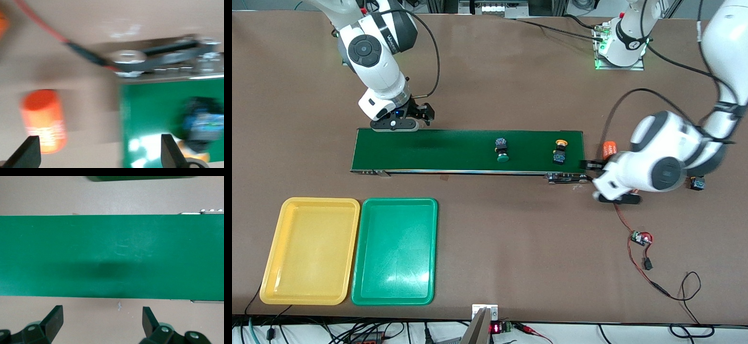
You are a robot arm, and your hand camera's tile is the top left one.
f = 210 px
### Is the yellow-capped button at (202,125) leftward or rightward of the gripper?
Right.

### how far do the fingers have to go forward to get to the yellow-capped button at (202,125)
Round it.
7 centimetres.

